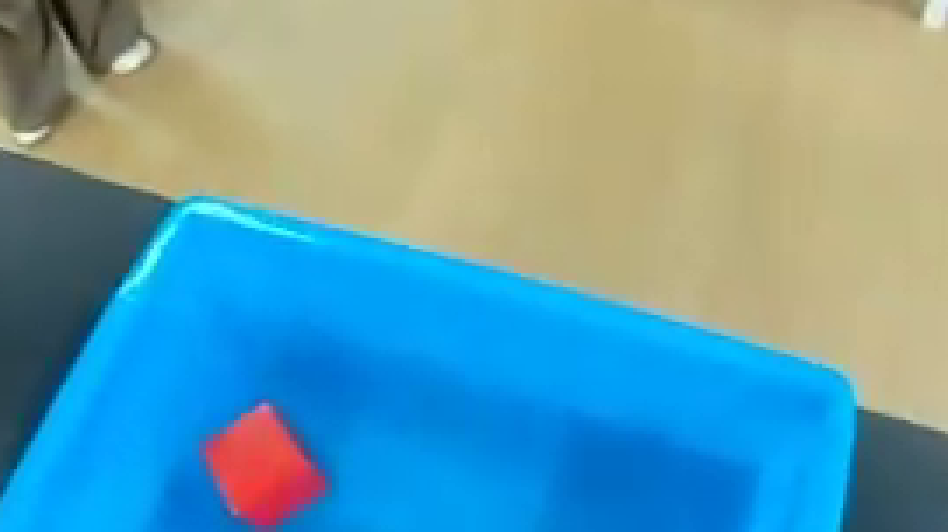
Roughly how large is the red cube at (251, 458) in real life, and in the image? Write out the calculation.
Real size ~ 3.6 cm
Endpoints: (229, 427), (290, 512)
Size in the image = sqrt((290 - 229)**2 + (512 - 427)**2) = 105 px
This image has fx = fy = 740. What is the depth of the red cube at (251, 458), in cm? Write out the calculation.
Distance from the camera = focal length * real size / size in the image = 740 * 3.6 / 105 = 25.4 cm
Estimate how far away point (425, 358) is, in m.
0.26
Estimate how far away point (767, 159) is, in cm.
114.9
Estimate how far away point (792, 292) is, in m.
1.03
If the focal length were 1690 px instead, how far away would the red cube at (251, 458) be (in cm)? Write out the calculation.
Distance from the camera = focal length * real size / size in the image = 1690 * 3.6 / 105 = 57.9 cm
